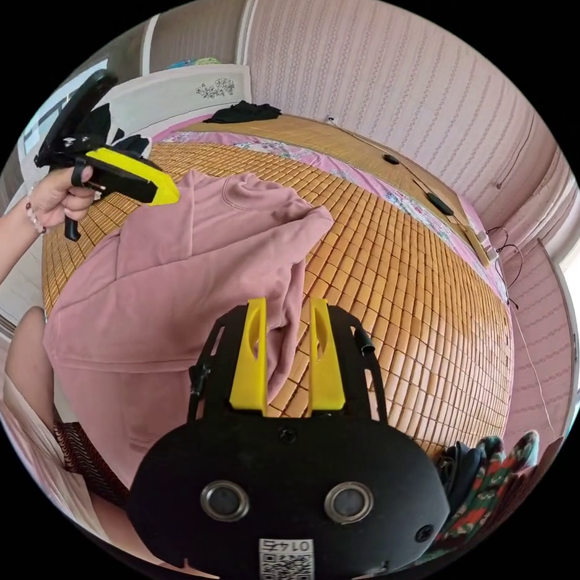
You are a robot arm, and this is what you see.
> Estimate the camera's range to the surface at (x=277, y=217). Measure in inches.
12.4 inches
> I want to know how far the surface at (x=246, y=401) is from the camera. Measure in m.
0.057 meters
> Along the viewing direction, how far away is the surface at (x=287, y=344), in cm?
19.3 centimeters
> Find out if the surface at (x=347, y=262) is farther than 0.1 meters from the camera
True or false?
true
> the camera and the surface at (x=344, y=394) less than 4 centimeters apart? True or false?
false
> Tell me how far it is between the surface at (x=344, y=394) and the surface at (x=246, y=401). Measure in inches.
1.5 inches
